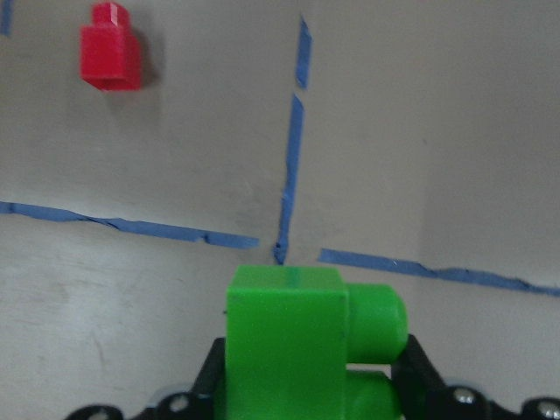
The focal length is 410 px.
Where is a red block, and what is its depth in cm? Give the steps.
Pixel: (109, 66)
Edges: (81, 46), (139, 46)
Apparent size = 139 - 81 = 58 px
Physical size ≈ 4.4 cm
Distance = focal length · physical size / apparent size = 410 · 4.4 / 58 = 31.1 cm
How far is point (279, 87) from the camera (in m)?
0.327
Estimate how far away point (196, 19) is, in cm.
33.2
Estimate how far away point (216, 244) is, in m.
0.323
